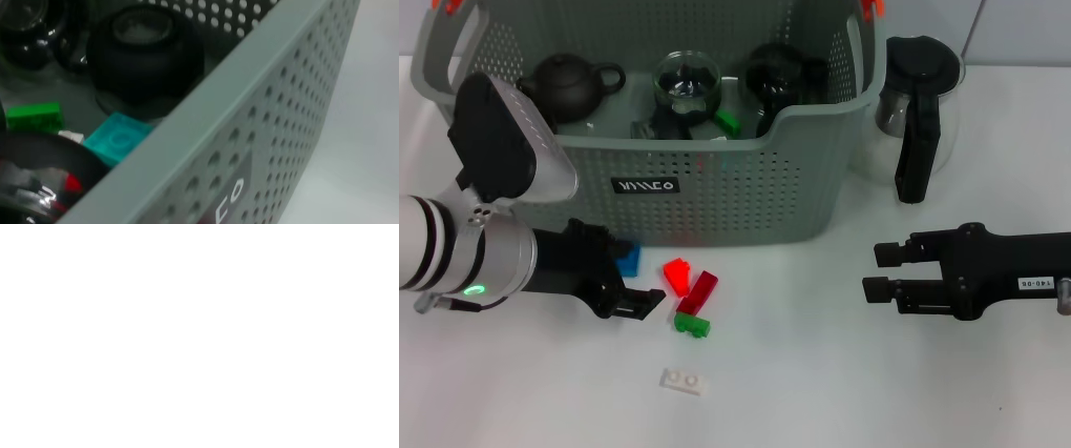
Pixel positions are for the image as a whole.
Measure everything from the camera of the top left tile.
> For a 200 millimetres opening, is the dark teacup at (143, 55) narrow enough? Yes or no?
yes
